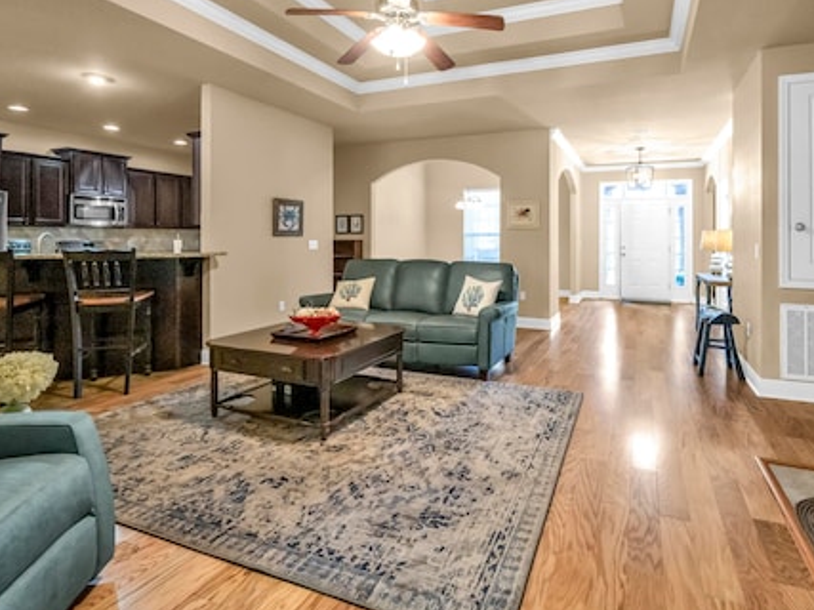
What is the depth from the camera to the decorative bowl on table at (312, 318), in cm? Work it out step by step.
Edge pixels: (289, 319), (340, 318)
Physical size across the line of sight ≈ 33.1 cm
Size in pixels = √((340 - 289)² + (319 - 318)²) = 51 px
Focal length ≈ 490 px
Depth = focal length × physical size / size in pixels = 490 × 33.1 / 51 = 318.0 cm
